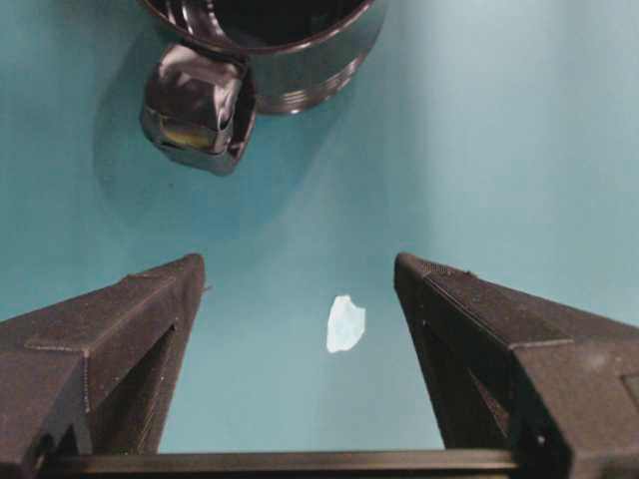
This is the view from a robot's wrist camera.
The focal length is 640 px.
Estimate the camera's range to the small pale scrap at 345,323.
20.3 cm
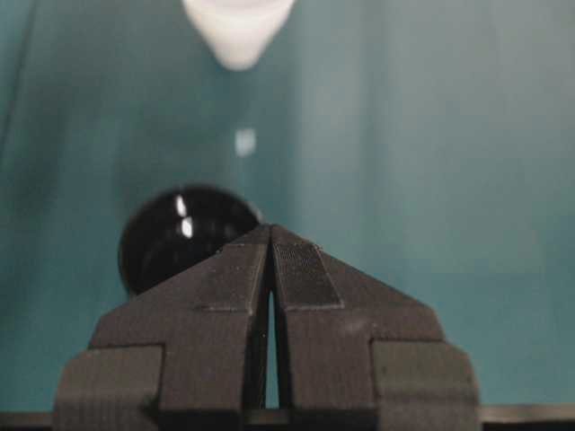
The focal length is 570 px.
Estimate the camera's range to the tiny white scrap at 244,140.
36.1 cm
